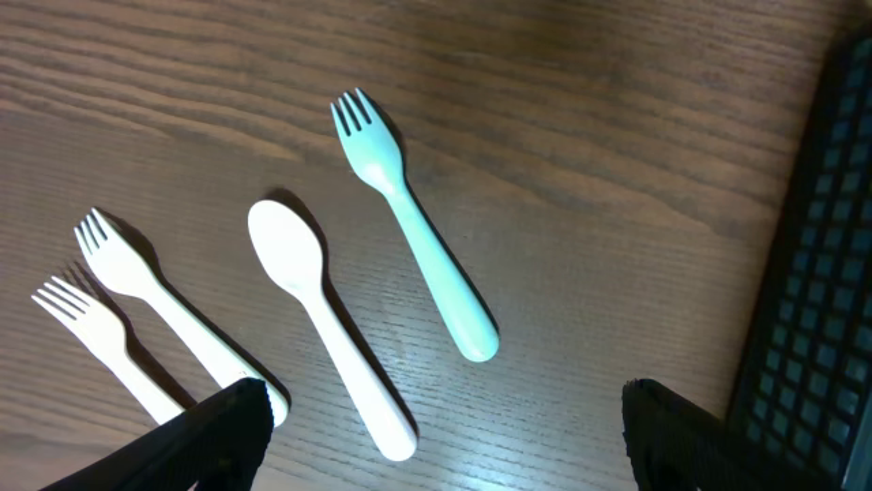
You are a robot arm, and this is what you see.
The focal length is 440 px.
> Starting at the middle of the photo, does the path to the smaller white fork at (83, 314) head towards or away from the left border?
Towards
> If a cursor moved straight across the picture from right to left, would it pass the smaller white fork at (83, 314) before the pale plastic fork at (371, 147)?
No
